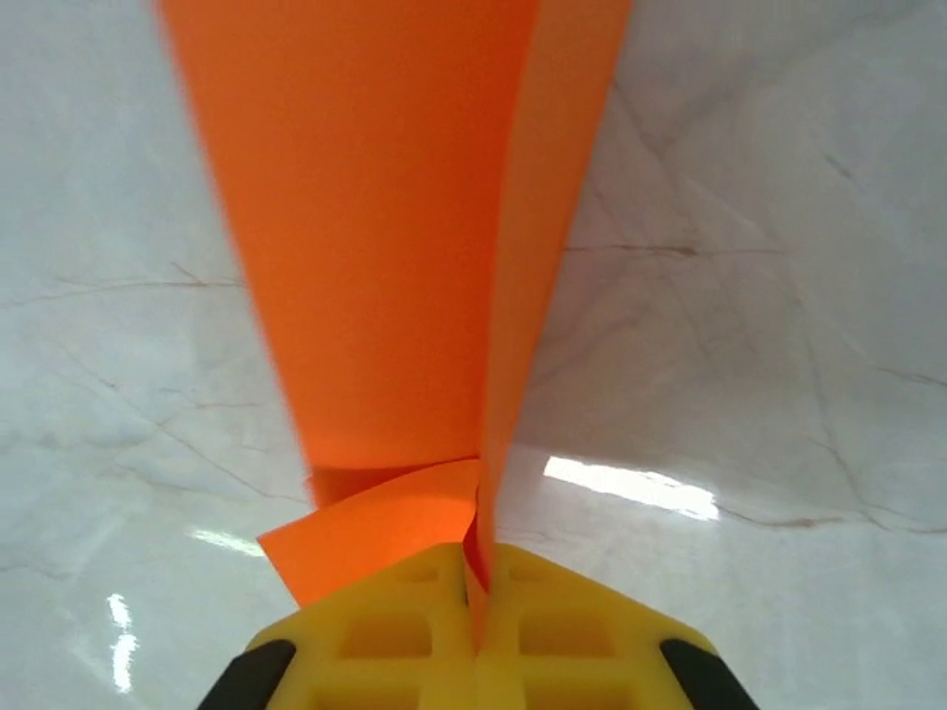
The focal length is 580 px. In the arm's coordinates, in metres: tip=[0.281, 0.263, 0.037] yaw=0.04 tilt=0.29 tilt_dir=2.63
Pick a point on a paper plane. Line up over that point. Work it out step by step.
Paper plane: pixel (398, 222)
Going straight down, the gripper lands at: (507, 490)
Offset right in the image ≈ -0.020 m
Offset up in the image ≈ 0.053 m
Image right, in the arm's axes = (cos(yaw), sin(yaw)) = (cos(0.04), sin(0.04)) = (0.999, 0.040)
Image up, in the arm's axes = (-sin(yaw), cos(yaw)) = (-0.040, 0.999)
Move = offset right · image right + offset up · image up = -0.020 · (0.999, 0.040) + 0.053 · (-0.040, 0.999) = (-0.022, 0.052) m
New position = tip + move = (0.281, 0.263) + (-0.022, 0.052) = (0.259, 0.315) m
Length of the move = √((-0.022)² + 0.052²) = 0.056 m
Lined up before the move (within 0.02 m)? 0.056 ≥ 0.02, so no
